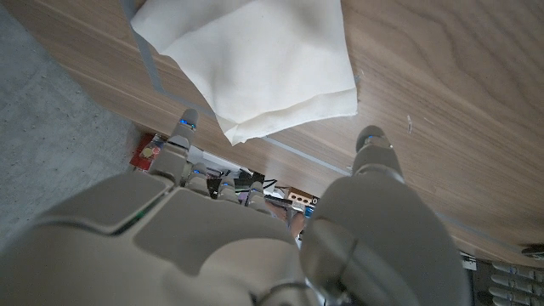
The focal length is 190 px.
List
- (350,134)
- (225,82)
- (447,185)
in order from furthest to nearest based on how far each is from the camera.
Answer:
(447,185)
(350,134)
(225,82)

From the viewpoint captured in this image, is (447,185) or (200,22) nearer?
(200,22)

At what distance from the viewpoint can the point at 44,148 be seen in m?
0.457

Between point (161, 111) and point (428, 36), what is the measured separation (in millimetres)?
467

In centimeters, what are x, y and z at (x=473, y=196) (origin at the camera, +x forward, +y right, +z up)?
(37.1, 40.5, -7.1)

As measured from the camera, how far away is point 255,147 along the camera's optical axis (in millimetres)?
448

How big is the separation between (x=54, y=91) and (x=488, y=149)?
79.9 cm

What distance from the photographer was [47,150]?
1.536 feet

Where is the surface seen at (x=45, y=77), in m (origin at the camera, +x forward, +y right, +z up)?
(0.395, -0.468, 0.155)

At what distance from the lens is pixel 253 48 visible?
0.182m

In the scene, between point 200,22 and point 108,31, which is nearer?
point 200,22

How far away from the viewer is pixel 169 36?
20.4 centimetres

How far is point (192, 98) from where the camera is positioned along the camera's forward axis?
33.6 centimetres

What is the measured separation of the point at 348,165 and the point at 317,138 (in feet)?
0.382

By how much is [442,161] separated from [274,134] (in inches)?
10.99

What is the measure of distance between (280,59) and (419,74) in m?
0.138

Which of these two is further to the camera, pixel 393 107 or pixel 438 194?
pixel 438 194

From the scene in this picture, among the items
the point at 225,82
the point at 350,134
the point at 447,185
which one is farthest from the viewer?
the point at 447,185

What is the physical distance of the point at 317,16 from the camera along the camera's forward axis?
15.5cm

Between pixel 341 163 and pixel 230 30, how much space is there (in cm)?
32.2

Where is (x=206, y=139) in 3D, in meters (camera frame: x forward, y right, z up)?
(0.499, -0.163, 0.043)

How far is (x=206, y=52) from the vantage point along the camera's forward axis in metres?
0.204

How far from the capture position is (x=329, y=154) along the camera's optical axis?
0.382m
